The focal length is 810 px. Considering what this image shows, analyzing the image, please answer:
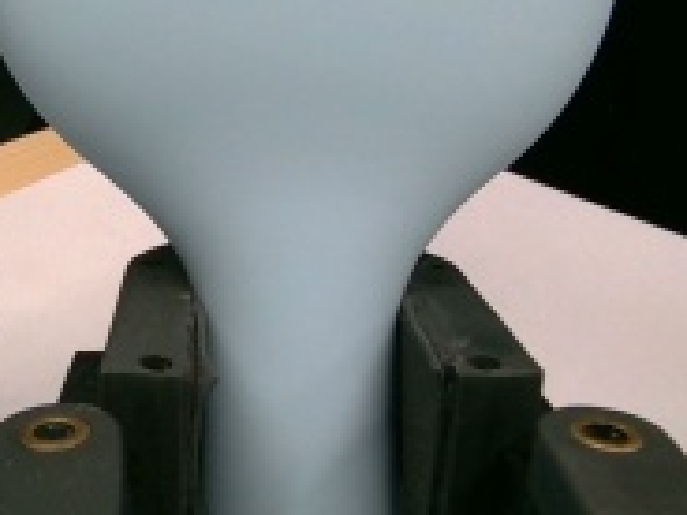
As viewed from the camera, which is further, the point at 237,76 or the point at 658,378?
the point at 658,378

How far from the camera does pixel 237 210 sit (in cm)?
8.6

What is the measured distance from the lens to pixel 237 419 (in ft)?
0.296

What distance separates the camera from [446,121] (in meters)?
0.084

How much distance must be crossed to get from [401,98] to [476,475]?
39mm

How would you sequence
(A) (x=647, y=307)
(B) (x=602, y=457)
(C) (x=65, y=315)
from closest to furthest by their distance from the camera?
(B) (x=602, y=457)
(C) (x=65, y=315)
(A) (x=647, y=307)

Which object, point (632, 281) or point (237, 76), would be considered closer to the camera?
point (237, 76)

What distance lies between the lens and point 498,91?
84mm

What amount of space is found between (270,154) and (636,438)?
0.044m

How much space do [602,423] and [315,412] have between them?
29mm

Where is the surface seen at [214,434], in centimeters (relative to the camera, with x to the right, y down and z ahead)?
(-1.5, 2.1, 9.2)

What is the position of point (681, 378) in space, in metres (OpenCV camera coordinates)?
(0.150, 0.055, 0.384)

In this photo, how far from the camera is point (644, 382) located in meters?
0.379

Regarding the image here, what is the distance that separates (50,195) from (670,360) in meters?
0.331

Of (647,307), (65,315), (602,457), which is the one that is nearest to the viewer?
(602,457)

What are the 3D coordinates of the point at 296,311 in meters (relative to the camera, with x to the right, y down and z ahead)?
(-0.005, 0.006, 0.088)

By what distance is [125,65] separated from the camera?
0.077m

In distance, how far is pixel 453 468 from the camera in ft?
0.275

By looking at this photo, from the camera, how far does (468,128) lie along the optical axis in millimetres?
85

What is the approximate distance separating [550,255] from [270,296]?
0.393 m

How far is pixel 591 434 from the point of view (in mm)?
79

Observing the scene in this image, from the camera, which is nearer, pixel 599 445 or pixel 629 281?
pixel 599 445

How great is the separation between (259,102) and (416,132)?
16 mm
